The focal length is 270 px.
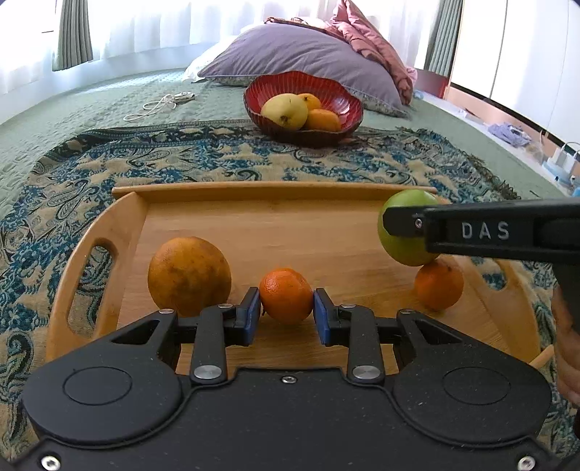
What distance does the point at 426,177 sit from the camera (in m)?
0.383

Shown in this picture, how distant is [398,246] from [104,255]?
0.782 ft

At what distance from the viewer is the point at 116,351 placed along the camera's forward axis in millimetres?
60

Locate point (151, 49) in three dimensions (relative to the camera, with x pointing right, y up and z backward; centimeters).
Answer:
(-77.1, 100.4, -112.6)

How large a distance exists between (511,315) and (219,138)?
1.439ft

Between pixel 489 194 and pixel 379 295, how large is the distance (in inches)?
13.20

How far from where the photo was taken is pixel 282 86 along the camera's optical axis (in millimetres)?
488

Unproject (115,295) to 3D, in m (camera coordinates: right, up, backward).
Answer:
(-0.123, -0.048, -0.160)

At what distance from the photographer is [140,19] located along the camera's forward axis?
0.980 meters

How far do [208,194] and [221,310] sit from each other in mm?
179

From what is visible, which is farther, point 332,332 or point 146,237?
point 146,237

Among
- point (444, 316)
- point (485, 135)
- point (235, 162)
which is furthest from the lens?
point (485, 135)

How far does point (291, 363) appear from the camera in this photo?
0.491ft

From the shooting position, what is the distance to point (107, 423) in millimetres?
35

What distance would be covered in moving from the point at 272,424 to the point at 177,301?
0.110m

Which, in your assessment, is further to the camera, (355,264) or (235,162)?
(235,162)

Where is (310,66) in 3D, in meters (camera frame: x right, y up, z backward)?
(0.067, 0.497, -0.724)

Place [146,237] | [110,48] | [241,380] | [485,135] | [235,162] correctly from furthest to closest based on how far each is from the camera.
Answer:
1. [110,48]
2. [485,135]
3. [235,162]
4. [146,237]
5. [241,380]

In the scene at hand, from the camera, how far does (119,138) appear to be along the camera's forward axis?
1.306 ft

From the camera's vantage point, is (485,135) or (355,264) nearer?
(355,264)

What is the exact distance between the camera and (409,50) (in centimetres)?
131.2

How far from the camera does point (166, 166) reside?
32.0 cm

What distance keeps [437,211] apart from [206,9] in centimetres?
158.1
